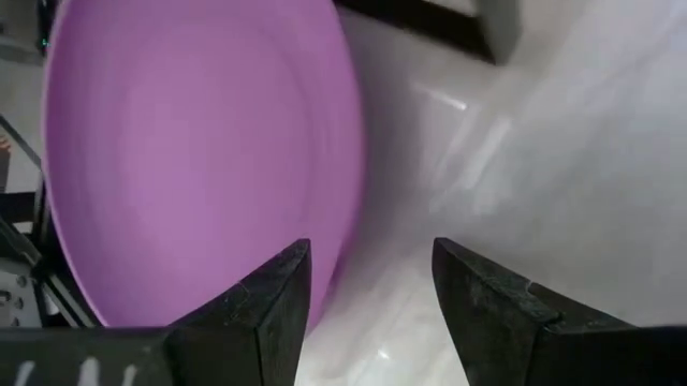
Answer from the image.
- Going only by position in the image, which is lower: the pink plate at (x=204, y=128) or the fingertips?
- The fingertips are lower in the image.
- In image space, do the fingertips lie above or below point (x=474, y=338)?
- In the photo, the fingertips are above point (x=474, y=338).
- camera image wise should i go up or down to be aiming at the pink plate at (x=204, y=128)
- Go up to aim at the pink plate at (x=204, y=128).
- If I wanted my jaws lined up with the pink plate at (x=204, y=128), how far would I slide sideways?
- About 7.9 cm left.
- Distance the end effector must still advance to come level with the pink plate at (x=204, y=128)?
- 7.3 cm in the pointing direction.
